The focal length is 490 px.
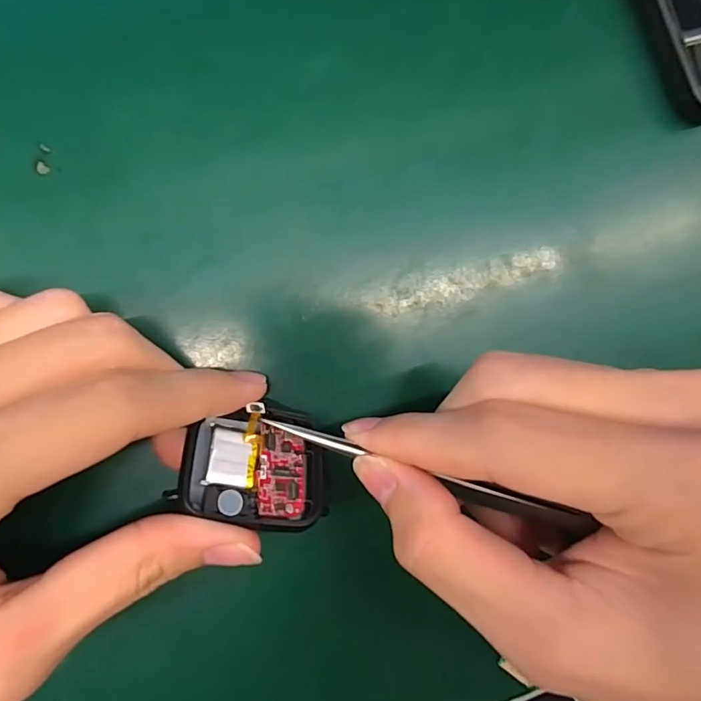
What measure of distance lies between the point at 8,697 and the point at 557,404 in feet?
0.482

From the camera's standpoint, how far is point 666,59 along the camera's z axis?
186 mm

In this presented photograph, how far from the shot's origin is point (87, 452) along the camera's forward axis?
10.9 centimetres

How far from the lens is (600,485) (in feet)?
0.363

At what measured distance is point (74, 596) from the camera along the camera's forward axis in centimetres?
11.9

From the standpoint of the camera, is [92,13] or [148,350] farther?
[92,13]

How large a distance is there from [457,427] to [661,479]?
4.4 centimetres

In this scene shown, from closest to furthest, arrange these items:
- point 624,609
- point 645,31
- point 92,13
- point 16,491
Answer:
point 16,491
point 624,609
point 92,13
point 645,31

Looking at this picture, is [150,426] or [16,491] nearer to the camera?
[16,491]

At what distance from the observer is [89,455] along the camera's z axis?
11.0 centimetres

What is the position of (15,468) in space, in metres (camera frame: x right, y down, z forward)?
(-0.069, 0.024, 0.099)

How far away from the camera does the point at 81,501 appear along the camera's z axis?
0.147 metres

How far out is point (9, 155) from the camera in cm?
15.3

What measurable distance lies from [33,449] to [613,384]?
5.41 inches

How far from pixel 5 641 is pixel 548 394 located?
5.60 inches

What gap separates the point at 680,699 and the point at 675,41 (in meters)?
0.212

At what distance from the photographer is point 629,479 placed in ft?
0.354

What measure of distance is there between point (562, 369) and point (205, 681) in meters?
0.154

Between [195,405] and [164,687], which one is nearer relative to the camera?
[195,405]

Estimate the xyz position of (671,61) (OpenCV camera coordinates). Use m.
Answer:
(0.122, -0.109, 0.185)

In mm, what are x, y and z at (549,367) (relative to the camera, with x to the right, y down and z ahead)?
(53, 4, 131)

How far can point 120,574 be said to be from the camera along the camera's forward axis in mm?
123

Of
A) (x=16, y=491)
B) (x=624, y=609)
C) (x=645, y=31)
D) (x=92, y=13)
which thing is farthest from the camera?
(x=645, y=31)
